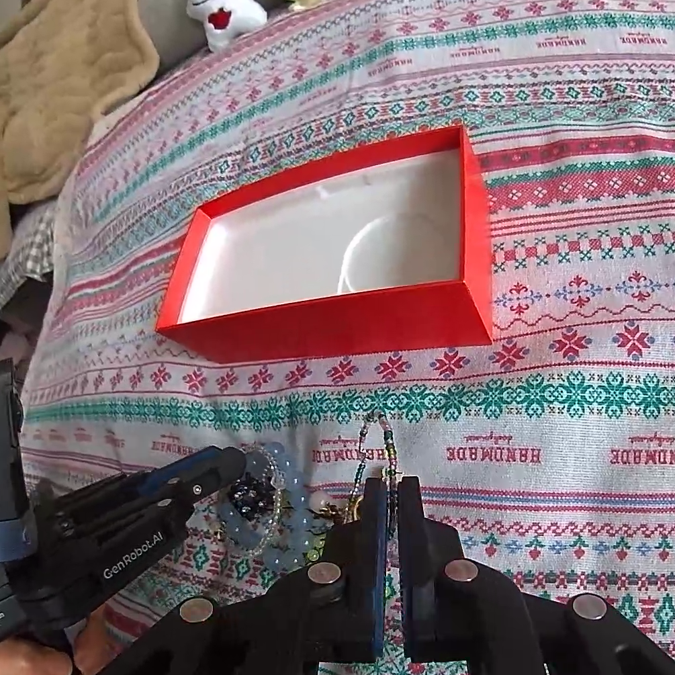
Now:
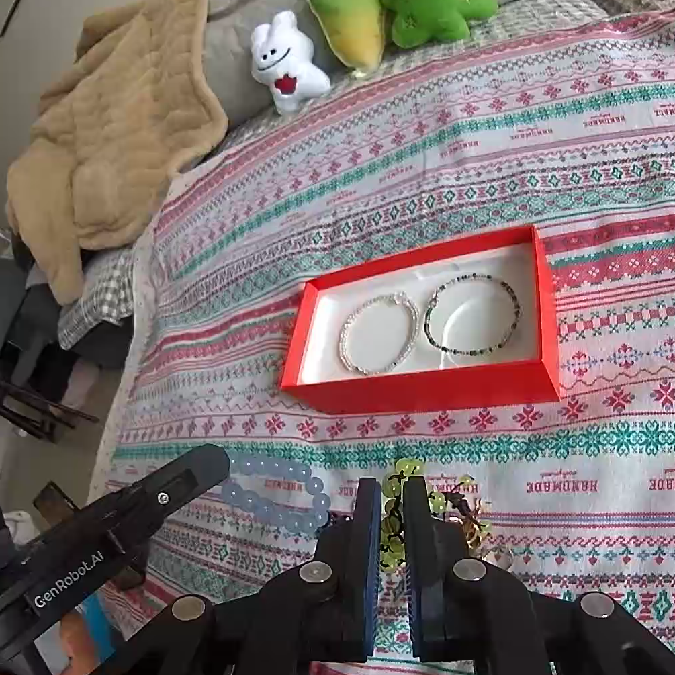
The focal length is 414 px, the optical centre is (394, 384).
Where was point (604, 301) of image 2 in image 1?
[553, 225]
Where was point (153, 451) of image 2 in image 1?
[54, 412]
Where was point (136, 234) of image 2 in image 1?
[61, 183]
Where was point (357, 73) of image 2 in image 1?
[296, 6]
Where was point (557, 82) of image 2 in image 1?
[510, 4]
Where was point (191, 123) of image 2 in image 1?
[121, 65]
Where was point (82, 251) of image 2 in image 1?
[11, 206]
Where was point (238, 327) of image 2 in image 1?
[137, 269]
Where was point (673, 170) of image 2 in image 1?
[640, 94]
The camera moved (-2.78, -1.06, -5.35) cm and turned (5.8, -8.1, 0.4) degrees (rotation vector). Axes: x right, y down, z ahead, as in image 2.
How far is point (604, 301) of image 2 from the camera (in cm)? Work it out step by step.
In image 1: (553, 225)
Lens distortion: too large to triangulate
Estimated depth ≈ 24.7 cm
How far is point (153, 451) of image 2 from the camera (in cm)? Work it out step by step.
In image 1: (54, 412)
Lens distortion: too large to triangulate
Estimated depth ≈ 42.5 cm
